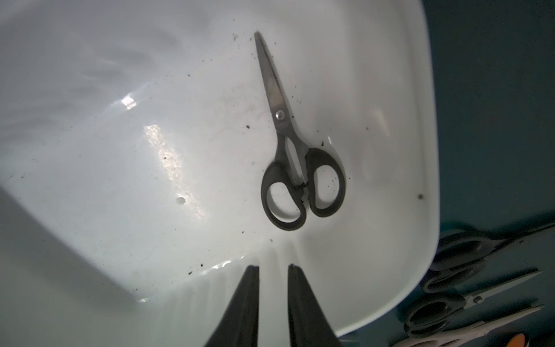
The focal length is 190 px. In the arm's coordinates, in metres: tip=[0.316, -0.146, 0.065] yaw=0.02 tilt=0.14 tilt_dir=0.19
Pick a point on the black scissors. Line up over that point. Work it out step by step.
Black scissors: pixel (465, 248)
Where the gripper would land: (266, 213)
Offset right in the picture ~ 0.189 m
Offset up in the picture ~ -0.058 m
Picture right, in the arm's axes = (cos(yaw), sin(yaw)) = (cos(0.02), sin(0.02)) = (1.000, 0.020)
Picture up, in the arm's axes = (-sin(yaw), cos(yaw)) = (-0.020, 1.000)
Move = offset right * picture right + offset up * picture up = 0.189 * (1.000, 0.020) + (-0.058) * (-0.020, 1.000) = (0.190, -0.054) m
Goal = tip + move = (0.316, -0.146) + (0.190, -0.054) = (0.506, -0.200) m
Length of the move = sqrt(0.190**2 + (-0.054)**2) = 0.198 m
Lined up before the move (within 0.02 m)? 0.198 >= 0.02, so no
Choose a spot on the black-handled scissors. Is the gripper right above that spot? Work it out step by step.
Black-handled scissors: pixel (315, 158)
Where the gripper would land: (266, 213)
Offset right in the picture ~ 0.033 m
Offset up in the picture ~ 0.038 m
Picture right, in the arm's axes = (cos(yaw), sin(yaw)) = (cos(0.02), sin(0.02)) = (1.000, 0.020)
Picture up, in the arm's axes = (-sin(yaw), cos(yaw)) = (-0.020, 1.000)
Move = offset right * picture right + offset up * picture up = 0.033 * (1.000, 0.020) + 0.038 * (-0.020, 1.000) = (0.032, 0.039) m
Goal = tip + move = (0.316, -0.146) + (0.032, 0.039) = (0.348, -0.107) m
Length of the move = sqrt(0.032**2 + 0.039**2) = 0.050 m
Lined up (within 0.02 m)? 0.050 >= 0.02, so no
